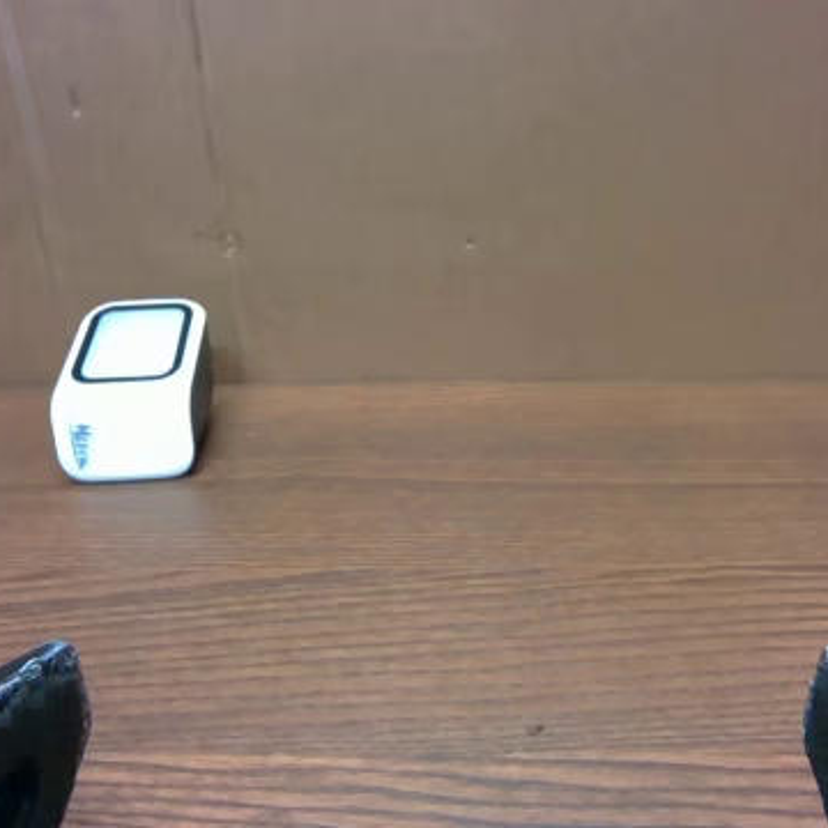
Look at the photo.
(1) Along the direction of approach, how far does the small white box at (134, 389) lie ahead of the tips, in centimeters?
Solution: 37 centimeters
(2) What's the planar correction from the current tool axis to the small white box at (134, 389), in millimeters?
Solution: left 203 millimeters, down 117 millimeters
